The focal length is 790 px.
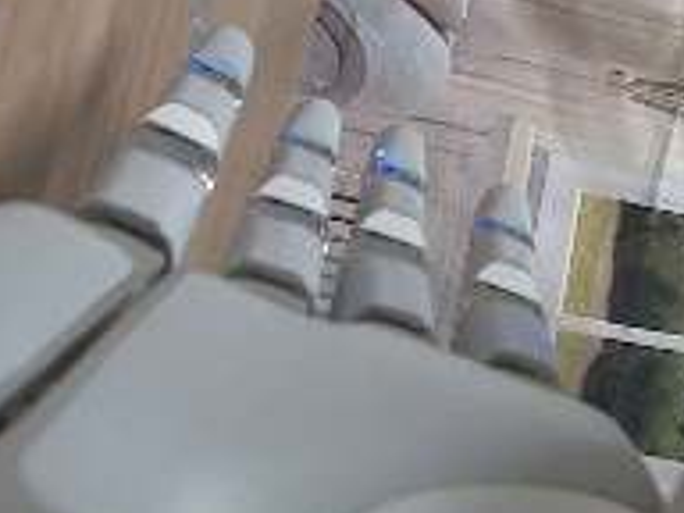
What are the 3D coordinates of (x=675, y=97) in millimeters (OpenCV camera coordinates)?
(239, -105, 532)

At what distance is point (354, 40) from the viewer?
0.548 meters

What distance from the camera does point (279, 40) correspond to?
0.417m

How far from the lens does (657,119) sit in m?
0.541

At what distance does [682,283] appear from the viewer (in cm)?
56.8

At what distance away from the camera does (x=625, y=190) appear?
1.827 feet

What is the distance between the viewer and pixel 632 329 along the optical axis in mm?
570

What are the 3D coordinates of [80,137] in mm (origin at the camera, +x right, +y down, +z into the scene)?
(-65, -29, 206)

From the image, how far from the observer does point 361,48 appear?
1.800 feet

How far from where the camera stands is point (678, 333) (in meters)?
0.573

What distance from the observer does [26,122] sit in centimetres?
17.7

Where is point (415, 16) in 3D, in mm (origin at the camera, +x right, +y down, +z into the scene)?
(54, -159, 543)
